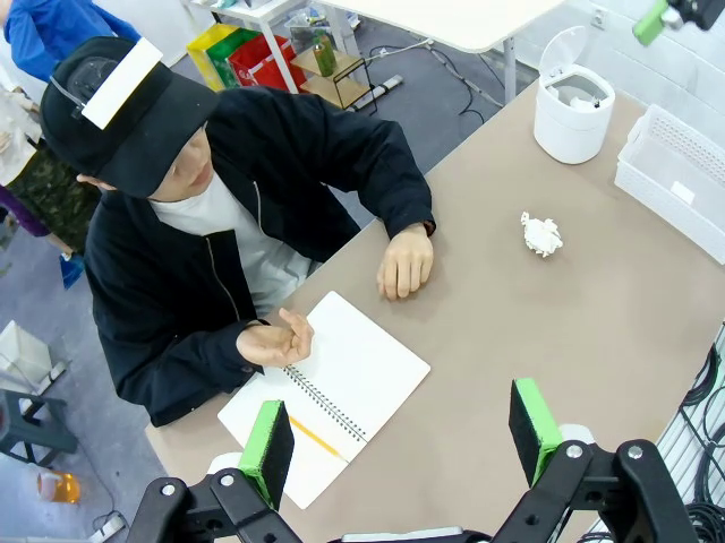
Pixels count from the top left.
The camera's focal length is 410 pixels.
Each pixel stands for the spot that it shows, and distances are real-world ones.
Measured point to point, pixel [59, 209] and pixel [370, 528] are one hundred seventy-four centimetres apart.
The distance from the camera to pixel [685, 141] comes out to sixty centimetres.
The camera sees pixel [370, 528] at a depth of forty-nine centimetres.
Taking depth into account, pixel [685, 141] and pixel [395, 387] are seventy-three centimetres apart.
Pixel [387, 158] has a depth from the camera of sixty-eight centimetres.
The straight-line distance between pixel [387, 158] and pixel [576, 421] is fifty-one centimetres.
Measured from the camera, pixel [576, 421] is fifty centimetres away.
The distance from the camera to pixel [395, 387] comes out to fifty-eight centimetres.
